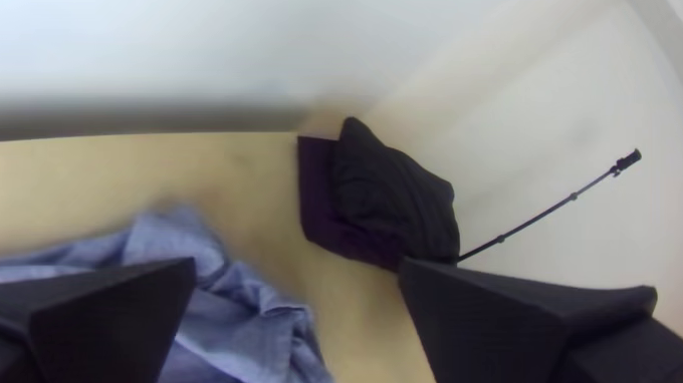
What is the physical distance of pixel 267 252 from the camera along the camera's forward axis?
376 millimetres

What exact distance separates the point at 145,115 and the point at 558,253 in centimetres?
187.6

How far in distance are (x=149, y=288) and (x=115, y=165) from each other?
0.893 feet

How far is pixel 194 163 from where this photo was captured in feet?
1.18

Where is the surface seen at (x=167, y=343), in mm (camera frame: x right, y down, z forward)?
(-47, 43, 80)

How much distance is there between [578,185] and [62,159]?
1.94m

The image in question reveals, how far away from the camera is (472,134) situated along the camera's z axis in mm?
1763

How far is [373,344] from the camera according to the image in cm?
42.6

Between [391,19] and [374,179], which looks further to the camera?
[391,19]

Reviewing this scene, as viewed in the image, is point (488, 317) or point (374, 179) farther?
point (374, 179)

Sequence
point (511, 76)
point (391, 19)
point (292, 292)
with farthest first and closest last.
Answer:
point (511, 76)
point (391, 19)
point (292, 292)

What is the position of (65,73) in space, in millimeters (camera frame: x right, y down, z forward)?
(-313, -136, 288)

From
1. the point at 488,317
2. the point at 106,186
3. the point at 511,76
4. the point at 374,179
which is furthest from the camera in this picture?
the point at 511,76

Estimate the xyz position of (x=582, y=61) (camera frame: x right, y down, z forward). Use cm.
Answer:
(125.6, -63.4, 136.5)

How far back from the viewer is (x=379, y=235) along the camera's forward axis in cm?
46.3

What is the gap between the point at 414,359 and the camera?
1.550ft

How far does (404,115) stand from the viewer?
1.20 m

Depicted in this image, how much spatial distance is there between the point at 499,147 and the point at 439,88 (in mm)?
771

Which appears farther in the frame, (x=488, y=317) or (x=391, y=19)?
(x=391, y=19)

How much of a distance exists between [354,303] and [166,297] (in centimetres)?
38.1

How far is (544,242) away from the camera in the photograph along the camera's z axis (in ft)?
5.23

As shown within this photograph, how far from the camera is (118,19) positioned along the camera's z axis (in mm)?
279

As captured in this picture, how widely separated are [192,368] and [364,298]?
27.2 centimetres
